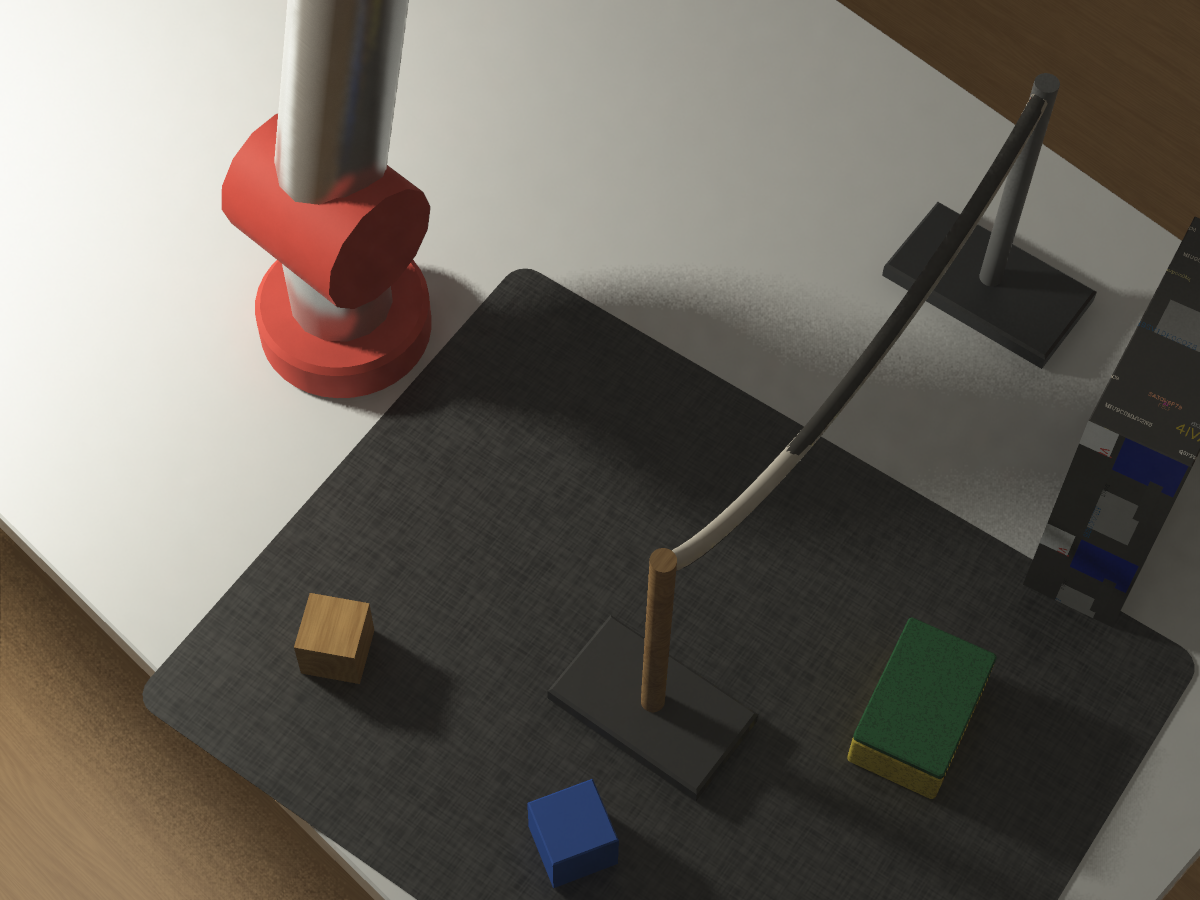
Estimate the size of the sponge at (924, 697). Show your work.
True size ≈ 9.5 cm
Edge pixels: (888, 779), (953, 635)
Apparent size = √((953 - 888)² + (779 - 635)²) = 158 px
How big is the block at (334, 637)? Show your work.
True size ≈ 4.9 cm
Edge pixels: (327, 677), (341, 598)
Apparent size = √((341 - 327)² + (677 - 598)²) = 80 px
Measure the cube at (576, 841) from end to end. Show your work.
True size ≈ 5.2 cm
Edge pixels: (557, 792), (589, 873)
Apparent size = √((589 - 557)² + (873 - 792)²) = 87 px
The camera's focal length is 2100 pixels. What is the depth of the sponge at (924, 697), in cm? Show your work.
Distance from the camera = focal length × true size / apparent size = 2100 × 9.5 / 158 = 126.3 cm
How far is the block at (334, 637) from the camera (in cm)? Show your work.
Distance from the camera = focal length × true size / apparent size = 2100 × 4.9 / 80 = 128.6 cm
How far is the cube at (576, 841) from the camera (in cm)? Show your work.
Distance from the camera = focal length × true size / apparent size = 2100 × 5.2 / 87 = 125.5 cm
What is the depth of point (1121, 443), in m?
1.155
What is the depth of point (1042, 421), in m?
1.388
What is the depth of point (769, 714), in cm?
127.9
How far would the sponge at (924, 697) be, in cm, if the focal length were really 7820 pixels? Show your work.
Distance from the camera = focal length × true size / apparent size = 7820 × 9.5 / 158 = 470.2 cm
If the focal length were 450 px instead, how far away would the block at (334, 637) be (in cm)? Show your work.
Distance from the camera = focal length × true size / apparent size = 450 × 4.9 / 80 = 27.6 cm
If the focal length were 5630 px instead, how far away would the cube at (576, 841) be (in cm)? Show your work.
Distance from the camera = focal length × true size / apparent size = 5630 × 5.2 / 87 = 336.5 cm
